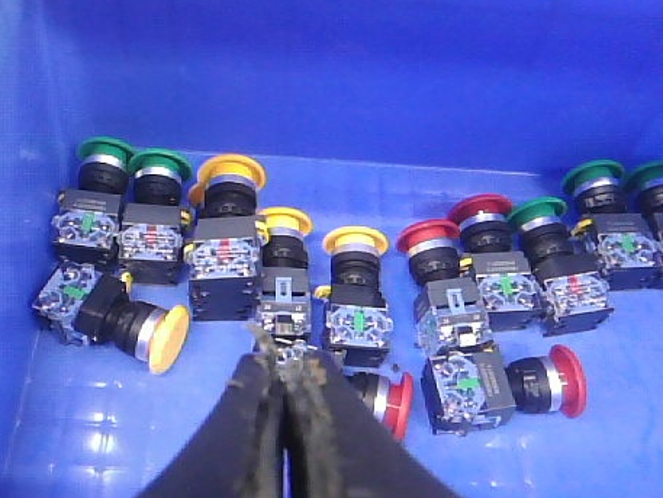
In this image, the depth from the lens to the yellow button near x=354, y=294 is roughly 40 cm.
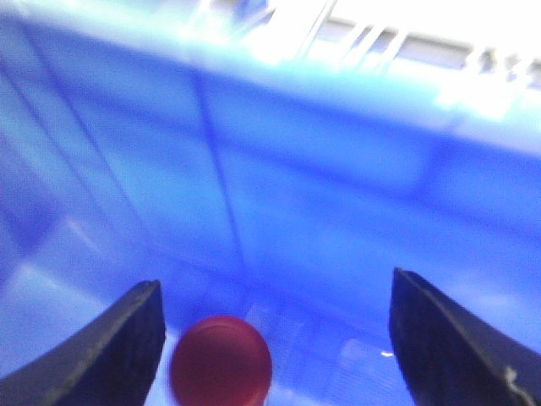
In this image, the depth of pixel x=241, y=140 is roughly 14 cm.
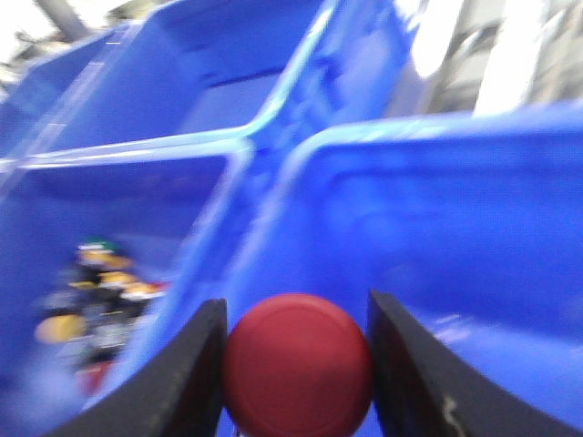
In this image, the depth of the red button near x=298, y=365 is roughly 10 cm.
